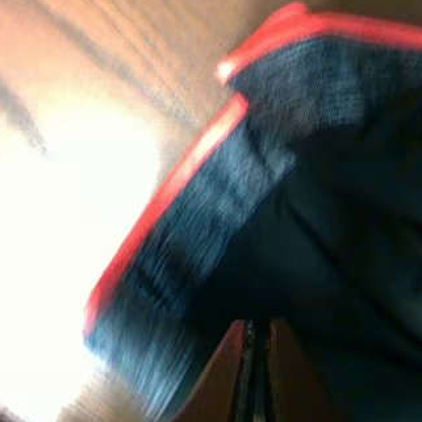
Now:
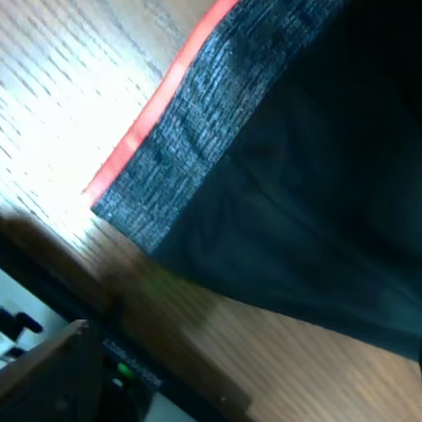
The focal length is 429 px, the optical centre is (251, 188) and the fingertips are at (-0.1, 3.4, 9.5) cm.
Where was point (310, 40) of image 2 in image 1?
[242, 223]
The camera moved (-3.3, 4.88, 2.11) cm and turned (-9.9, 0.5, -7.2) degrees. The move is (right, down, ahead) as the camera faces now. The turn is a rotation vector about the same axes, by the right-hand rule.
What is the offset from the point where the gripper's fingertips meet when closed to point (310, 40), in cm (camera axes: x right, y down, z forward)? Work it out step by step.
Same point in image 1: (242, 223)
Lens distortion: small
Corrected for the turn = (242, 223) rotated by (9.9, -0.5, 7.2) degrees = (239, 147)
Disparity in y = 147 − 40 = 107 px
Pixels from centre = 147 − 188 = -41 px
Depth = (focal length × move down − pixels from centre × move ahead) ÷ disparity = (429 × 4.88 − (-41) × 2.11) ÷ 107 = (2093.52 − (-86.51)) ÷ 107 = 2180.03 ÷ 107 = 20.4 cm
Right of the camera = (x − centre x) × depth ÷ focal length = (310 − 251) × 20.4 ÷ 429 = 2.8 cm
Down from the camera = (y − centre y) × depth ÷ focal length = (40 − 188) × 20.4 ÷ 429 = -7.0 cm
From the fingertips = (right, down, depth) − fingertips = (2.8, -7.0, 20.4) − (-0.1, 3.4, 9.5) = (2.9, -10.4, 10.9) cm
If I closed now, would that point be between the fingertips? no
